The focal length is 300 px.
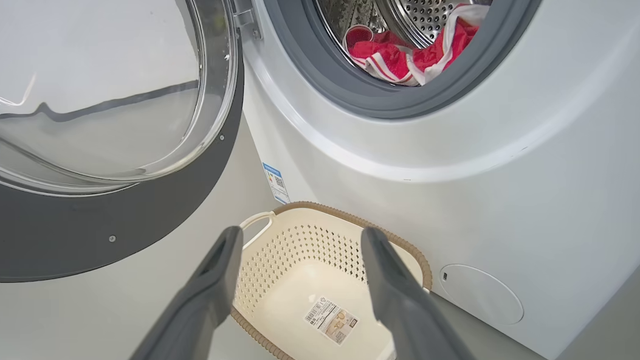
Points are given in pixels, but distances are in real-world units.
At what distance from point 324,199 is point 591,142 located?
0.367 m

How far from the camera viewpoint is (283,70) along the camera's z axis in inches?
17.59

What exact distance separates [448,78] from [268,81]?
28.0cm

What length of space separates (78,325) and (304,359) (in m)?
0.457

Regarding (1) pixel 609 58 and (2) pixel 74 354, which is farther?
(2) pixel 74 354

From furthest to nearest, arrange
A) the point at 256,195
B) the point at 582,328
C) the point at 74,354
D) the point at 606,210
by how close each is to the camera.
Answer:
the point at 256,195 → the point at 74,354 → the point at 582,328 → the point at 606,210

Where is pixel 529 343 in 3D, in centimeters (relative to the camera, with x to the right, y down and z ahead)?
(25.8, 20.2, 38.0)

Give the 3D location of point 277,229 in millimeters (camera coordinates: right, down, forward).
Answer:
(-75, 87, 514)

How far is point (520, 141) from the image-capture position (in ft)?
0.868

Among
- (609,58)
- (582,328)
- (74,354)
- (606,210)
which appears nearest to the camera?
(609,58)

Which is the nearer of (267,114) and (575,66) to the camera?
(575,66)

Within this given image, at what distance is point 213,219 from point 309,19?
0.500 metres

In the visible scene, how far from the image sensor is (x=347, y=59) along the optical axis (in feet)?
1.424

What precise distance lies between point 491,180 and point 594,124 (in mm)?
92

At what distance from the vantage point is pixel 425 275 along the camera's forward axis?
0.364m

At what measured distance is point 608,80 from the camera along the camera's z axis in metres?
0.201

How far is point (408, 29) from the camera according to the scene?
0.541 meters

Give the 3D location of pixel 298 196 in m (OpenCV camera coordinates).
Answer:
(-0.046, 0.034, 0.607)

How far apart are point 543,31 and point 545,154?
3.63 inches

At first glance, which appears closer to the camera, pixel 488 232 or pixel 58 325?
pixel 488 232

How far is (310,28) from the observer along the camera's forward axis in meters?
0.424

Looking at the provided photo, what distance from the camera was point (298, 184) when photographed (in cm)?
57.8

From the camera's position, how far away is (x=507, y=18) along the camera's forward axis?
23.1 cm
